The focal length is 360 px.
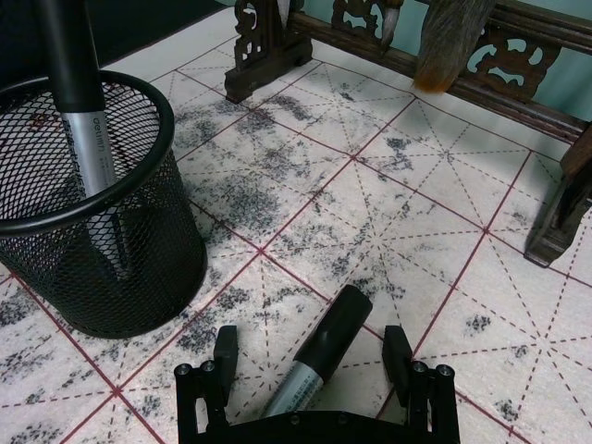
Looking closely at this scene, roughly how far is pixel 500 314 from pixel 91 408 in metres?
0.208

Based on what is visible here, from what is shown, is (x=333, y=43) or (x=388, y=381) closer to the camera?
(x=388, y=381)

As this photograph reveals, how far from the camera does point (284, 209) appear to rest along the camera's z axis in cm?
23.6

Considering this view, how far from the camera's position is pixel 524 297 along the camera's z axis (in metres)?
0.200

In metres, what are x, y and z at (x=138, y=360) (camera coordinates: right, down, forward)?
(-0.078, 0.068, 0.178)

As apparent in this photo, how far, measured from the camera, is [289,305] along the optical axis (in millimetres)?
197

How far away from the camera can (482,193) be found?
245mm

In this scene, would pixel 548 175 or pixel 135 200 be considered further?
pixel 548 175

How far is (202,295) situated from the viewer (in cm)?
20.0

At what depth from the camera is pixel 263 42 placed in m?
0.295

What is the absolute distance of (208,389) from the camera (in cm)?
12.9

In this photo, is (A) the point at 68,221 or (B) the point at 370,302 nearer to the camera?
(A) the point at 68,221

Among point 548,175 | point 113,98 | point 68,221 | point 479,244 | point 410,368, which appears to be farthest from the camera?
point 548,175

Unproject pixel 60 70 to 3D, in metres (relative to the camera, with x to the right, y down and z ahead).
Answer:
(-0.081, -0.052, 0.123)

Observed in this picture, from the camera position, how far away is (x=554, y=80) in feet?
0.724

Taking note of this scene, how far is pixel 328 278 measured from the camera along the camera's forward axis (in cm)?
20.7

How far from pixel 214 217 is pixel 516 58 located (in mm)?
198

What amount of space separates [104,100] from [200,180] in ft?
0.382

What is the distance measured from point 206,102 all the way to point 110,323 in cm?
20.2

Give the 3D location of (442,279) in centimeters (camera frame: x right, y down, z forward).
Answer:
(8.3, 3.2, 20.6)

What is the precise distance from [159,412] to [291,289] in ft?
0.283

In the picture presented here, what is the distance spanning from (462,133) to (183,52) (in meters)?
0.268

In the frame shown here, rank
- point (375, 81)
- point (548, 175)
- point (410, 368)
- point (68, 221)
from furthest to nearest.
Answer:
point (375, 81)
point (548, 175)
point (410, 368)
point (68, 221)
